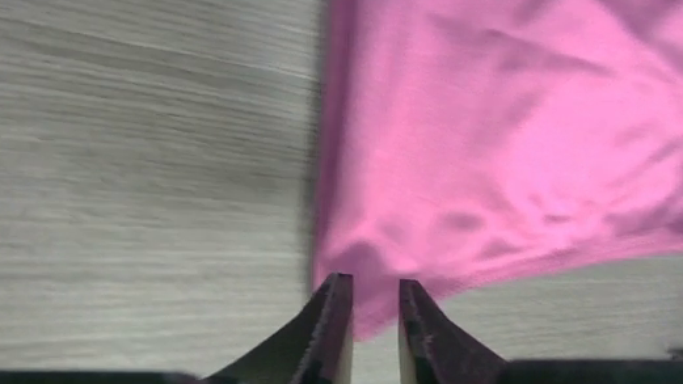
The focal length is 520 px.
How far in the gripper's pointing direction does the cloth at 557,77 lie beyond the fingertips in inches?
3.3 inches.

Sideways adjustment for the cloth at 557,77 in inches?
2.7 inches to the right.

